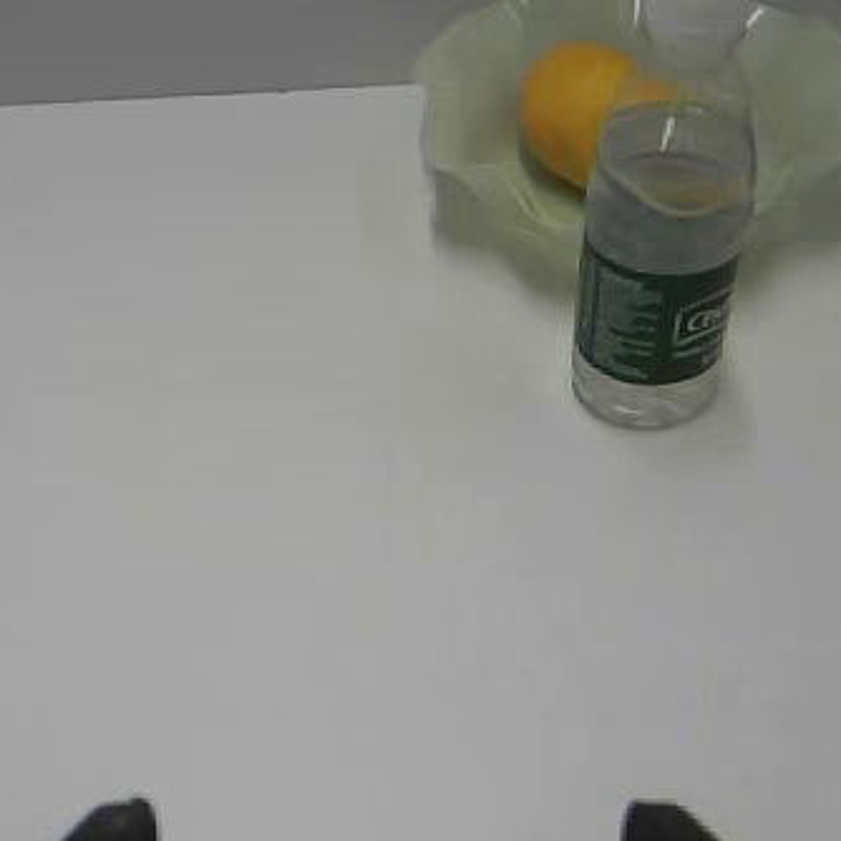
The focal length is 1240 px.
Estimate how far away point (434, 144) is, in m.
0.568
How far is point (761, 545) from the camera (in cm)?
45.7
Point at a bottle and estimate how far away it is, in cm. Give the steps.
Position in the image: (676, 162)
Edges: (588, 205), (751, 219)
Size in the image = √((751 - 588)² + (219 - 205)²) = 164 px
Actual size ≈ 5.7 cm
Depth = focal length × actual size / size in the image = 1240 × 5.7 / 164 = 43.1 cm
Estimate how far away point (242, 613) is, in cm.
44.9
